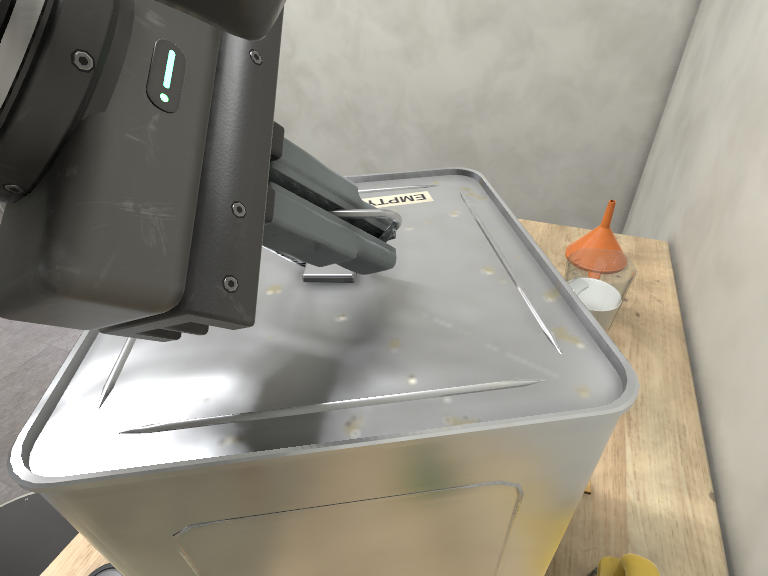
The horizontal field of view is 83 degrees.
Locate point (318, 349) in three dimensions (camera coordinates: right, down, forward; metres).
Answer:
(-0.028, 0.026, 0.187)

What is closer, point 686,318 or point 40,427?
point 40,427

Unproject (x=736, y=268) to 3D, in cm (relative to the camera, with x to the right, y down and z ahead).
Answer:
(46.5, -2.6, 57.3)

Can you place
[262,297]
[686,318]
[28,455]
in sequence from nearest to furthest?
[28,455] → [262,297] → [686,318]

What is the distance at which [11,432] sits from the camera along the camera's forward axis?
1.664 metres

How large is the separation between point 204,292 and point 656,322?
79.2 cm

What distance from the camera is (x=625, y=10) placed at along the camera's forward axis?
3.915 feet

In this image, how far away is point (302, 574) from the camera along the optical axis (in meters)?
0.203

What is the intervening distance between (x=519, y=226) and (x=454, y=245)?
41 millimetres

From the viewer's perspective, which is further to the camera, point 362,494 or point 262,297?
point 262,297

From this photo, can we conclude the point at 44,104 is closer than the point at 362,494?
Yes

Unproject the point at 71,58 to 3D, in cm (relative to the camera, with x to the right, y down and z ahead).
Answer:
(-5.9, -4.4, 8.3)

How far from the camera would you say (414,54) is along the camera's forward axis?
4.818 feet

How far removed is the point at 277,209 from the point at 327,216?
0.026 m

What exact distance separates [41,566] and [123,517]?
51.19 inches

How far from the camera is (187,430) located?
157 millimetres

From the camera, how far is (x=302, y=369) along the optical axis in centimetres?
17.8

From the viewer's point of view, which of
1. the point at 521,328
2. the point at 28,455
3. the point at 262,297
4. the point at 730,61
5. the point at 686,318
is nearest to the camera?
the point at 28,455

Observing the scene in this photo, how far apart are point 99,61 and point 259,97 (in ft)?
0.158

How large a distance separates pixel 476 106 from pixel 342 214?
148.0 centimetres

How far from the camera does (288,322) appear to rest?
0.661ft

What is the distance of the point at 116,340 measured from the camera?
19.6 cm

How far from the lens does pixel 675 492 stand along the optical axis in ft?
1.624
